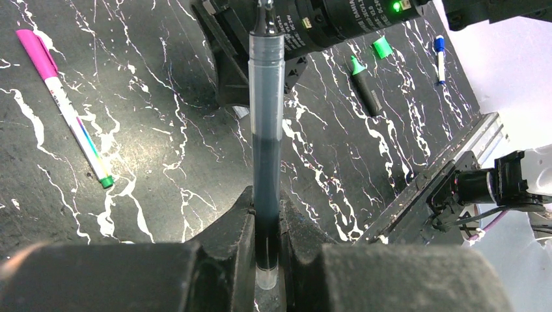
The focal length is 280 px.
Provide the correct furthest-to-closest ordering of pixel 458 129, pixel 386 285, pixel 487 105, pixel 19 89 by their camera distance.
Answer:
pixel 487 105
pixel 458 129
pixel 19 89
pixel 386 285

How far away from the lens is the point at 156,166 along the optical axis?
268 millimetres

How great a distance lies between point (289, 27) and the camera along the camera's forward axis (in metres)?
0.192

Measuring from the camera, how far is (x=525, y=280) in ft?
2.026

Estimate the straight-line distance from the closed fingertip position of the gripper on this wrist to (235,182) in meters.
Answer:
0.161

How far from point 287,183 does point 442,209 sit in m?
0.319

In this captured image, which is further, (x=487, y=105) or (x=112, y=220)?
(x=487, y=105)

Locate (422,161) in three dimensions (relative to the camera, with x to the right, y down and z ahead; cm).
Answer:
(26.6, 0.5, 49.3)

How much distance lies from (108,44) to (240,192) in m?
0.193

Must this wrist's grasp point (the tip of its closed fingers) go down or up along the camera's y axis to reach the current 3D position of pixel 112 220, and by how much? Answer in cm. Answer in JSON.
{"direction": "down", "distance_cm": 3.5}

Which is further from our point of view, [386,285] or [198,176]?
[198,176]

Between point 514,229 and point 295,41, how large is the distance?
0.731 m

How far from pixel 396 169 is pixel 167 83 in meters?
0.361

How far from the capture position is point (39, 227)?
0.216 metres

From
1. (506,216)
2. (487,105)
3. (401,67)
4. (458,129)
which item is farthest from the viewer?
(487,105)

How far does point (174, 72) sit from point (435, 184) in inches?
18.43

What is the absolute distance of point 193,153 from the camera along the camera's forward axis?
28.8 cm

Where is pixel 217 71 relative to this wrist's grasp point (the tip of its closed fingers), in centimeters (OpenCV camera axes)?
(-4.6, -9.8, 10.8)

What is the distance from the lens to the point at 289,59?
22.1cm

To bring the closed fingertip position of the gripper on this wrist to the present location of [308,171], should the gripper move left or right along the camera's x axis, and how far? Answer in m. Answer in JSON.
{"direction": "right", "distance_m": 0.050}

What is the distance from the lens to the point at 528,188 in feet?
1.319

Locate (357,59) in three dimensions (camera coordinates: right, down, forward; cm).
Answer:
(13.8, -15.9, 44.9)

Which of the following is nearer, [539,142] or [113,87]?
[113,87]

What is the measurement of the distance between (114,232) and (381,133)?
38.8 centimetres

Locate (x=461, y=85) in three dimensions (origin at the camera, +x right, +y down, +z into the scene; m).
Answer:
(0.424, -0.164, 0.621)

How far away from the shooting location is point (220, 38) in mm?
212

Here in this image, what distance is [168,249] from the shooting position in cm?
3.4
